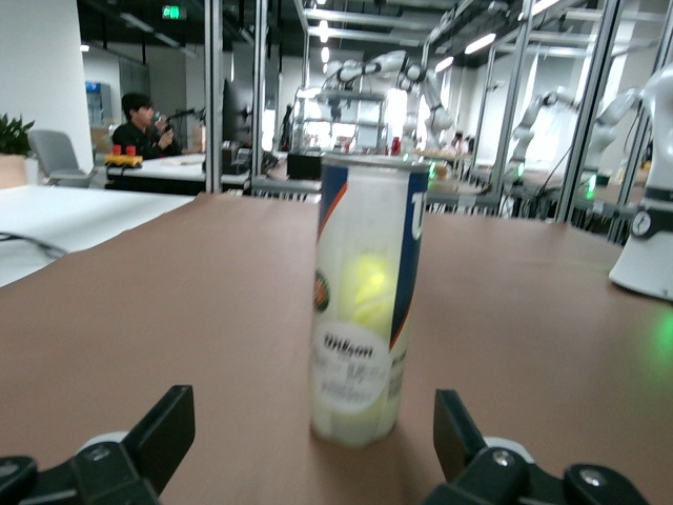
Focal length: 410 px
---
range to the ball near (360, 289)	0.266m
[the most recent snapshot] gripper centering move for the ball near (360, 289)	Right 0.023m, up 0.032m
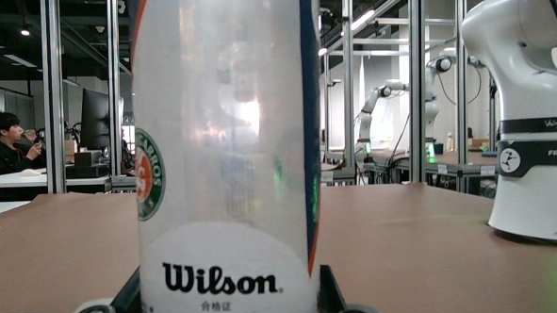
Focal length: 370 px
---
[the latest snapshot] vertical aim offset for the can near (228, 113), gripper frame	Up 0.079m
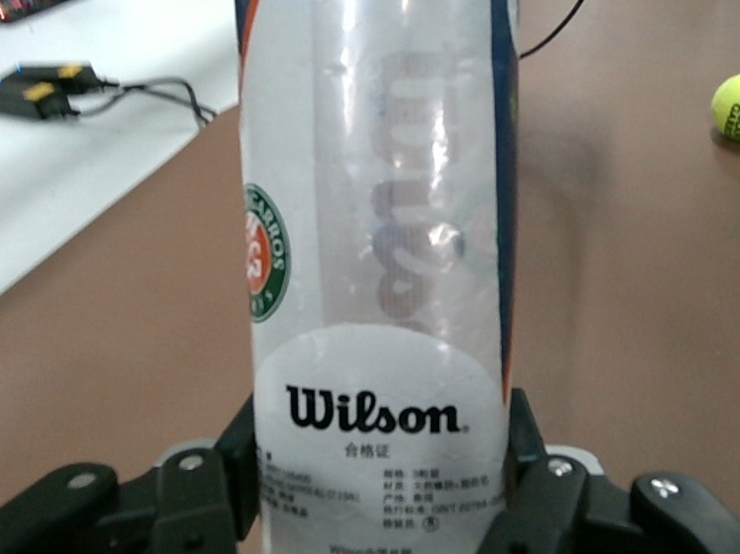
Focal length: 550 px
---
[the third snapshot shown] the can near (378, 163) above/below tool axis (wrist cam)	Up 0.079m
